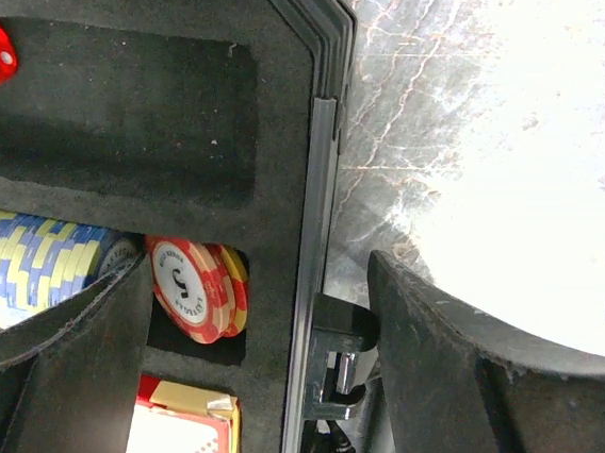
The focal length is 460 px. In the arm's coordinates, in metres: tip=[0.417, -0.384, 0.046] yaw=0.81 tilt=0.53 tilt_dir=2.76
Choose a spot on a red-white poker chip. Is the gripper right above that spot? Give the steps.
Red-white poker chip: at (191, 294)
Where the gripper would land: (263, 257)
Offset right in the picture ≈ -0.017 m
Offset up in the picture ≈ -0.001 m
Picture right, in the arm's axes = (cos(yaw), sin(yaw)) = (cos(0.81), sin(0.81)) = (0.689, 0.724)
Picture up, in the arm's axes = (-sin(yaw), cos(yaw)) = (-0.724, 0.689)
Move = offset right × picture right + offset up × picture up = -0.017 × (0.689, 0.724) + (-0.001) × (-0.724, 0.689) = (-0.011, -0.013) m
Target = tip + move = (0.417, -0.384) + (-0.011, -0.013) = (0.406, -0.397) m
Length of the move = √((-0.011)² + (-0.013)²) = 0.017 m
Lined up (within 0.02 m)? 0.017 < 0.02, so yes
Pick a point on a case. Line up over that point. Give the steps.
Case: at (160, 129)
Where the gripper would land: (263, 257)
Offset right in the picture ≈ -0.030 m
Offset up in the picture ≈ 0.042 m
Picture right, in the arm's axes = (cos(yaw), sin(yaw)) = (cos(0.81), sin(0.81)) = (0.689, 0.724)
Picture up, in the arm's axes = (-sin(yaw), cos(yaw)) = (-0.724, 0.689)
Move = offset right × picture right + offset up × picture up = -0.030 × (0.689, 0.724) + 0.042 × (-0.724, 0.689) = (-0.051, 0.007) m
Target = tip + move = (0.417, -0.384) + (-0.051, 0.007) = (0.366, -0.377) m
Length of the move = √((-0.051)² + 0.007²) = 0.051 m
Lined up to begin with (within 0.02 m)? 0.051 ≥ 0.02, so no
